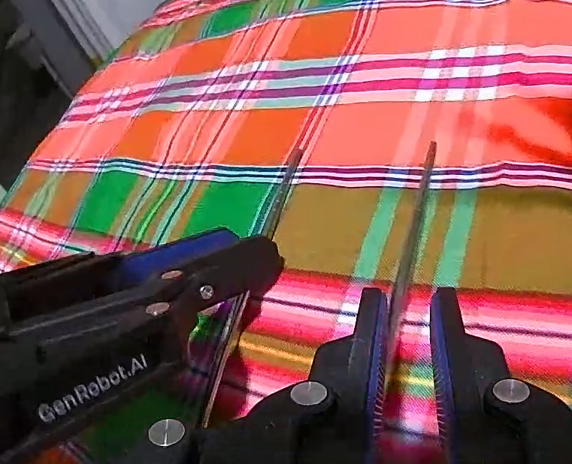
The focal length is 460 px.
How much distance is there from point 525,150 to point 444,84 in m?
0.061

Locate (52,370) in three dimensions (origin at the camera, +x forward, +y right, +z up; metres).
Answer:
(0.095, -0.056, -0.032)

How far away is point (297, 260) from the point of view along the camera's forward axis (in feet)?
0.612

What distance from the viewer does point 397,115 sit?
0.207 m

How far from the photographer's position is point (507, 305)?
0.134 metres

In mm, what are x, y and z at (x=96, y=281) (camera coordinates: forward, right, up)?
(177, -78, -21)

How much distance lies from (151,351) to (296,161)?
13.0cm

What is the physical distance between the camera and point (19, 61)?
233.8 centimetres

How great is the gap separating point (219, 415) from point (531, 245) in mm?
128

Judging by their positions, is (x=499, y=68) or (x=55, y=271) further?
(x=499, y=68)

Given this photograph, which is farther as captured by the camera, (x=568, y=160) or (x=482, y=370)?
(x=568, y=160)

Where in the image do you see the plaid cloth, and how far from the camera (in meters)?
(331,74), 0.251 meters

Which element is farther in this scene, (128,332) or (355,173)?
(355,173)

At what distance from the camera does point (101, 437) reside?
181mm

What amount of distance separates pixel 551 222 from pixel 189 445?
135 millimetres

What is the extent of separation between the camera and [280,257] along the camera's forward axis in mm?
192

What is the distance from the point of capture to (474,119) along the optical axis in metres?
0.185

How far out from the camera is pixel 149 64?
0.387 meters
